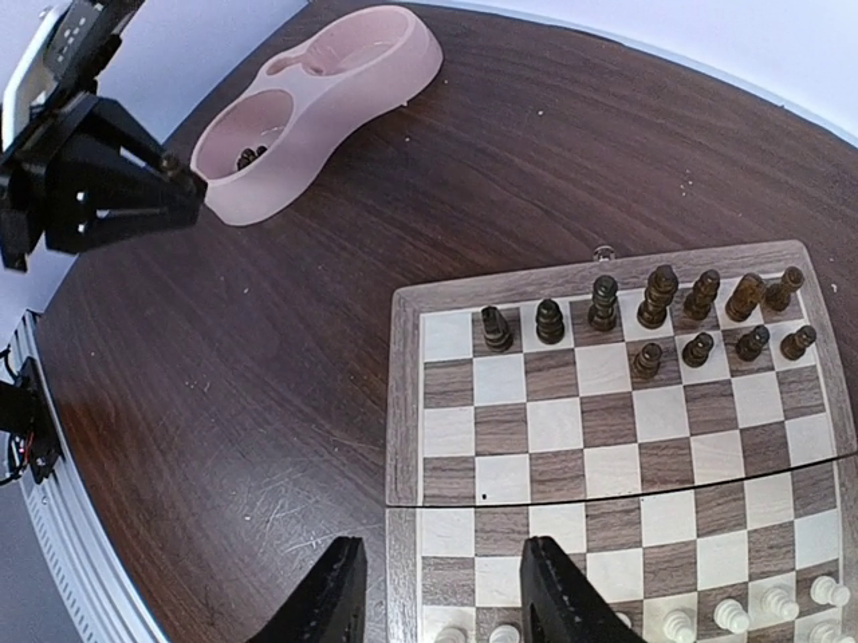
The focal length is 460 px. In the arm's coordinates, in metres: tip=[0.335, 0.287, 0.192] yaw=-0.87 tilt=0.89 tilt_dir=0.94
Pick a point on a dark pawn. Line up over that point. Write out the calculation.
Dark pawn: at (797, 342)
Spot straight below the gripper: (522, 534)
Offset right in the image: about 0.170 m
Offset up in the image: about 0.082 m
Image right, in the arm's axes = (cos(yaw), sin(yaw)) = (cos(-0.87), sin(-0.87)) = (0.645, -0.764)
Image up, in the arm's axes = (-sin(yaw), cos(yaw)) = (0.764, 0.645)
Move = offset right * image right + offset up * image up = 0.170 * (0.645, -0.764) + 0.082 * (0.764, 0.645) = (0.172, -0.077) m
Target = tip + move = (0.335, 0.287) + (0.172, -0.077) = (0.507, 0.210) m
Distance to move = sqrt(0.172^2 + (-0.077)^2) = 0.188 m
Already lined up (within 0.02 m)? 0.188 >= 0.02, so no
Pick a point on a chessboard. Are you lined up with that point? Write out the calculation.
Chessboard: at (684, 482)
Spot straight below the gripper: (522, 534)
Offset right in the image: about 0.091 m
Offset up in the image: about 0.018 m
Image right, in the arm's axes = (cos(yaw), sin(yaw)) = (cos(-0.87), sin(-0.87)) = (0.645, -0.764)
Image up, in the arm's axes = (-sin(yaw), cos(yaw)) = (0.764, 0.645)
Move = offset right * image right + offset up * image up = 0.091 * (0.645, -0.764) + 0.018 * (0.764, 0.645) = (0.072, -0.058) m
Target = tip + move = (0.335, 0.287) + (0.072, -0.058) = (0.407, 0.229) m
Distance to move = sqrt(0.072^2 + (-0.058)^2) = 0.092 m
Lined up (within 0.02 m)? 0.092 >= 0.02, so no
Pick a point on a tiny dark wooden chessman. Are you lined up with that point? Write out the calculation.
Tiny dark wooden chessman: at (748, 294)
Spot straight below the gripper: (522, 534)
Offset right in the image: about 0.141 m
Offset up in the image: about 0.110 m
Image right, in the arm's axes = (cos(yaw), sin(yaw)) = (cos(-0.87), sin(-0.87)) = (0.645, -0.764)
Image up, in the arm's axes = (-sin(yaw), cos(yaw)) = (0.764, 0.645)
Move = offset right * image right + offset up * image up = 0.141 * (0.645, -0.764) + 0.110 * (0.764, 0.645) = (0.175, -0.037) m
Target = tip + move = (0.335, 0.287) + (0.175, -0.037) = (0.510, 0.250) m
Distance to move = sqrt(0.175^2 + (-0.037)^2) = 0.179 m
Lined up (within 0.02 m)? 0.179 >= 0.02, so no
